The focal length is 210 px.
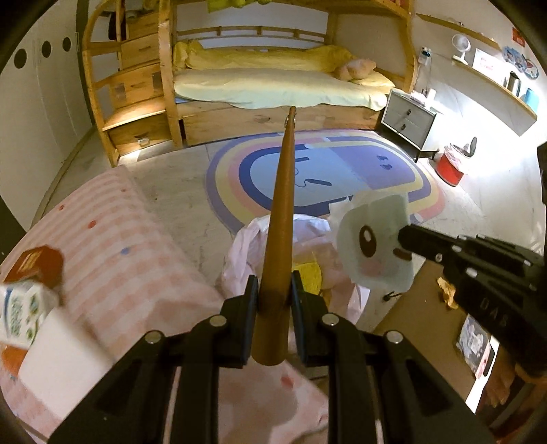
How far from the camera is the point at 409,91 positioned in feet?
4.134

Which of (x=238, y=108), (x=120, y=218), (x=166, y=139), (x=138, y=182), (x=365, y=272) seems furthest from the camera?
(x=166, y=139)

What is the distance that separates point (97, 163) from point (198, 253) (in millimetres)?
1187

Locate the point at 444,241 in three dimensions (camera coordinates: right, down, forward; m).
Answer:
(0.110, 0.007, 0.102)

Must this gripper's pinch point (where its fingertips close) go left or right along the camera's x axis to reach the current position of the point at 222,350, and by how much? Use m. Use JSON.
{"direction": "left", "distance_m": 0.018}

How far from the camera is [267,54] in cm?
166.1

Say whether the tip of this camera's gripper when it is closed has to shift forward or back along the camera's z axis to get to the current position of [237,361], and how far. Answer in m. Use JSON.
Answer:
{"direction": "back", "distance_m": 0.066}

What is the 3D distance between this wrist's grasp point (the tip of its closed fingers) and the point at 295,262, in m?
0.401

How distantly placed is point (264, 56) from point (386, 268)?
231.7cm

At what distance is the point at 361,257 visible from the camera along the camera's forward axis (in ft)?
0.568

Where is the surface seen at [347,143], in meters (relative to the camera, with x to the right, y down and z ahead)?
(0.502, -0.587, 1.265)

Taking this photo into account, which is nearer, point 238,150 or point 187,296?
point 187,296

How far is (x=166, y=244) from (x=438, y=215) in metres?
1.260

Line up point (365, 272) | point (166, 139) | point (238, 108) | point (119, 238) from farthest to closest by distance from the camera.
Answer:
point (166, 139) → point (238, 108) → point (119, 238) → point (365, 272)

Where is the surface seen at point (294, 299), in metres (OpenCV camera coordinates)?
(0.010, 0.032, 0.095)

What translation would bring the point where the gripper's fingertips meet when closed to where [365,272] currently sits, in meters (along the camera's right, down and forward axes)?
(0.083, 0.003, 0.044)

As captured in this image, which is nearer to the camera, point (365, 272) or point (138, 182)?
point (365, 272)

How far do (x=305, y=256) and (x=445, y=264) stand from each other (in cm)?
41.3

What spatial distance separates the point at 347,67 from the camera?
1377mm

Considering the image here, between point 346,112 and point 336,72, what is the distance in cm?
72.8

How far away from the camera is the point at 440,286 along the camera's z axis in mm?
315

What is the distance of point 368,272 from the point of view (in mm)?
170

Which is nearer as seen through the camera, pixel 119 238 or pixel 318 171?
pixel 119 238

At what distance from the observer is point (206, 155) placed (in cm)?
105.6

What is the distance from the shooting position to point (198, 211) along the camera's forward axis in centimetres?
80.0

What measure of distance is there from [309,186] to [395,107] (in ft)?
3.577

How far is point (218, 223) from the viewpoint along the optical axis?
0.769 metres
